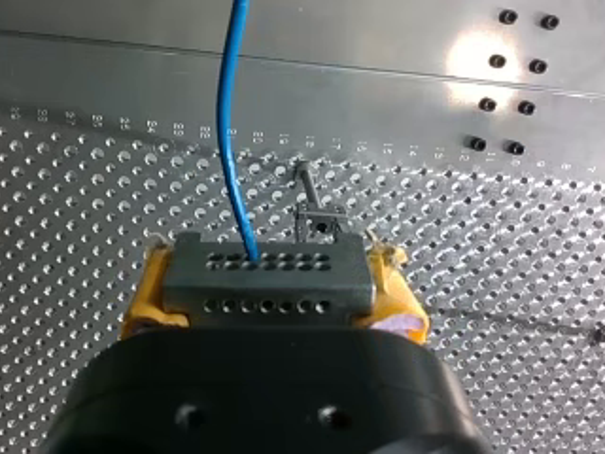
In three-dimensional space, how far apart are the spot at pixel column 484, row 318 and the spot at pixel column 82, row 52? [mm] 402mm
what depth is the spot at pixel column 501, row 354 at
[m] 0.531m
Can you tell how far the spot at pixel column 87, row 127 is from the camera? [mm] 442mm
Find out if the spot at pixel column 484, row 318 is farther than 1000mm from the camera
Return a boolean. false
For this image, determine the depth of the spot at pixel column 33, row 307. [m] 0.491m
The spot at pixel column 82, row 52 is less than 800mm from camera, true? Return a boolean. true
